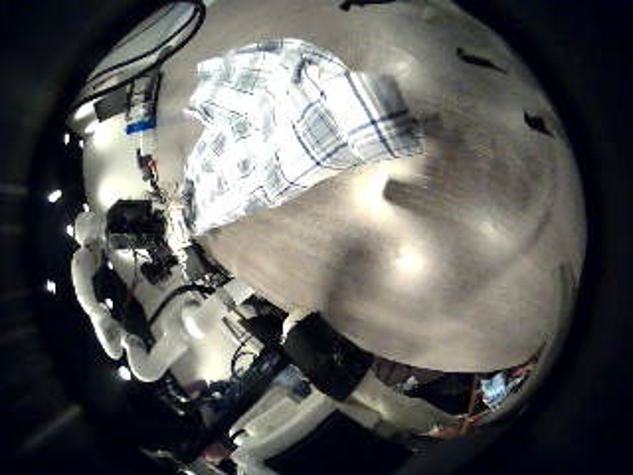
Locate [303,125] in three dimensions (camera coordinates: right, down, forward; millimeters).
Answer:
(-5, -72, 87)

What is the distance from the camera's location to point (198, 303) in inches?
17.01

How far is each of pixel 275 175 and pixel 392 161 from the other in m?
0.11

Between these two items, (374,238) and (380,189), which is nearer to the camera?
(380,189)

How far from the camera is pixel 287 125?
0.10 m

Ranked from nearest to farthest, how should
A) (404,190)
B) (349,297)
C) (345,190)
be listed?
(404,190) < (345,190) < (349,297)

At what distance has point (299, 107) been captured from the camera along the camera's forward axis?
79 millimetres

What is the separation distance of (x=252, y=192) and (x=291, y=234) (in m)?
0.09

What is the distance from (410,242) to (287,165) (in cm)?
14.1

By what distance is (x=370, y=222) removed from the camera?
15.3cm

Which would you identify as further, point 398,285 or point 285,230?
point 285,230

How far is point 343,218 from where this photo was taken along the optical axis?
0.17 metres

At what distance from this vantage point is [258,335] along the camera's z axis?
481 mm

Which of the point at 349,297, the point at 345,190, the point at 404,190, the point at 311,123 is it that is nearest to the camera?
the point at 311,123

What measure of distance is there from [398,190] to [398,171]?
0.02m

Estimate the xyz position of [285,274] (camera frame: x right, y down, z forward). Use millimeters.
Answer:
(-49, 78, 281)

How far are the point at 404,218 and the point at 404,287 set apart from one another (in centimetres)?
9.2

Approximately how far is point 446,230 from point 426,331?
0.563ft

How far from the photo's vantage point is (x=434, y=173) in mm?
100

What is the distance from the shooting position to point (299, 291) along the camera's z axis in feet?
0.93

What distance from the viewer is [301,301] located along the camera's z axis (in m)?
0.30

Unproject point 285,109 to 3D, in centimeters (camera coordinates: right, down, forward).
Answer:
(-1.8, -9.0, 8.8)

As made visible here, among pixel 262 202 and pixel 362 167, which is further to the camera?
pixel 262 202
